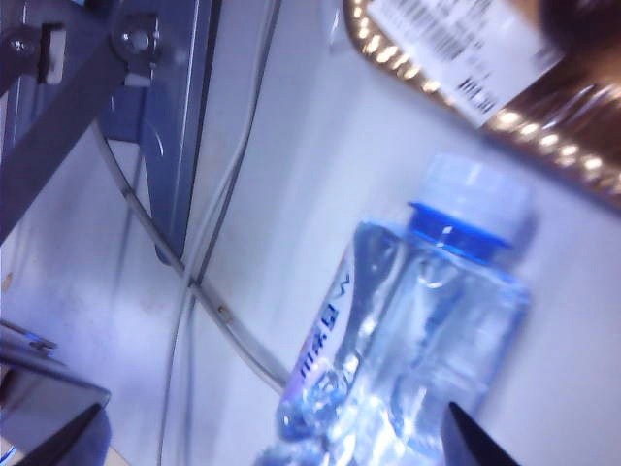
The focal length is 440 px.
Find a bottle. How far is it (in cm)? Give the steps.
Position in the image: (421, 313)
Edges: (335, 281), (502, 357)
Size in pixels = √((502 − 335)² + (357 − 281)²) = 183 px
Real size ≈ 6.1 cm
Distance from the camera = focal length × real size / size in pixels = 440 × 6.1 / 183 = 14.7 cm
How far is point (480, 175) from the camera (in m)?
0.138
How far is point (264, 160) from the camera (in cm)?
20.9
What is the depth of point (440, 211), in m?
0.140
